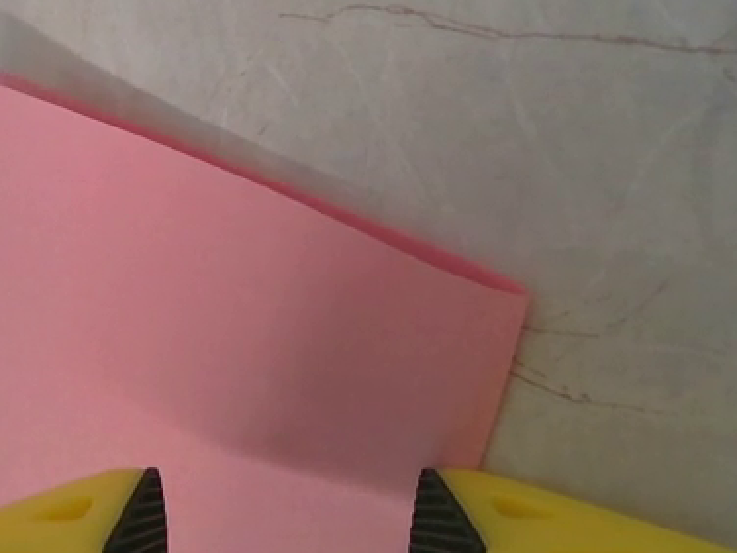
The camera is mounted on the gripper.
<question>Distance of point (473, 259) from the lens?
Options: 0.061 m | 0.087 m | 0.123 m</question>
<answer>0.087 m</answer>
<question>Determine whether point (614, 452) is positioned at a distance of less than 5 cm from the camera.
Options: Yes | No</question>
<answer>No</answer>
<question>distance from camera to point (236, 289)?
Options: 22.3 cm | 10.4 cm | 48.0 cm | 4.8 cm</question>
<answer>10.4 cm</answer>
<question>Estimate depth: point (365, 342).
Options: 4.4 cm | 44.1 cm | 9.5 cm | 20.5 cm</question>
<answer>9.5 cm</answer>
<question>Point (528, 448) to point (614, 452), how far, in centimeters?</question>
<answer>0.9 cm</answer>
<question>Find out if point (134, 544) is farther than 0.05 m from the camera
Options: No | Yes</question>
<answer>Yes</answer>
